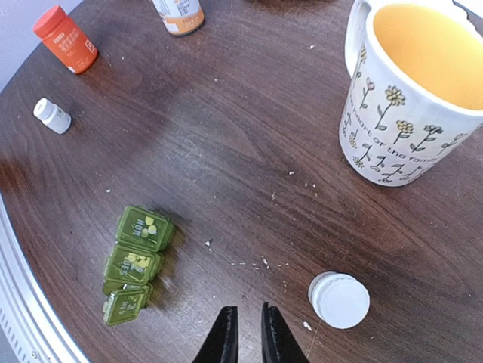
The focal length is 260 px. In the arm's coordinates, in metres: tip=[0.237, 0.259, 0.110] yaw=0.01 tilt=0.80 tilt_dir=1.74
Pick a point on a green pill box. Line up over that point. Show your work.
Green pill box: pixel (145, 230)
Where the gripper would land: (270, 296)
Error right in the picture ~ -0.087 m
Error up in the picture ~ 0.048 m
Picture right, in the arm's axes = (cos(yaw), sin(yaw)) = (cos(0.01), sin(0.01)) = (1.000, 0.010)
Picture up, in the arm's axes = (-sin(yaw), cos(yaw)) = (-0.010, 1.000)
Move = error right * picture right + error up * picture up = -0.087 * (1.000, 0.010) + 0.048 * (-0.010, 1.000) = (-0.087, 0.047) m
Target = tip + move = (0.237, 0.259) + (-0.087, 0.047) = (0.150, 0.306) m
Distance to move = sqrt((-0.087)**2 + 0.047**2) = 0.099 m
Lined up already (within 0.02 m)? 0.099 >= 0.02, so no
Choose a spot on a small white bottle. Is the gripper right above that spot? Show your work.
Small white bottle: pixel (53, 116)
Where the gripper would land: (270, 296)
Error right in the picture ~ -0.253 m
Error up in the picture ~ 0.186 m
Picture right, in the arm's axes = (cos(yaw), sin(yaw)) = (cos(0.01), sin(0.01)) = (1.000, 0.010)
Picture up, in the arm's axes = (-sin(yaw), cos(yaw)) = (-0.010, 1.000)
Move = error right * picture right + error up * picture up = -0.253 * (1.000, 0.010) + 0.186 * (-0.010, 1.000) = (-0.255, 0.183) m
Target = tip + move = (0.237, 0.259) + (-0.255, 0.183) = (-0.018, 0.442) m
Distance to move = sqrt((-0.255)**2 + 0.183**2) = 0.314 m
Lined up (within 0.02 m)? 0.314 >= 0.02, so no
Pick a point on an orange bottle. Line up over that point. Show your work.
Orange bottle: pixel (56, 28)
Where the gripper would land: (270, 296)
Error right in the picture ~ -0.252 m
Error up in the picture ~ 0.294 m
Picture right, in the arm's axes = (cos(yaw), sin(yaw)) = (cos(0.01), sin(0.01)) = (1.000, 0.010)
Picture up, in the arm's axes = (-sin(yaw), cos(yaw)) = (-0.010, 1.000)
Move = error right * picture right + error up * picture up = -0.252 * (1.000, 0.010) + 0.294 * (-0.010, 1.000) = (-0.255, 0.291) m
Target = tip + move = (0.237, 0.259) + (-0.255, 0.291) = (-0.018, 0.550) m
Distance to move = sqrt((-0.255)**2 + 0.291**2) = 0.387 m
Lined up already (within 0.02 m)? 0.387 >= 0.02, so no
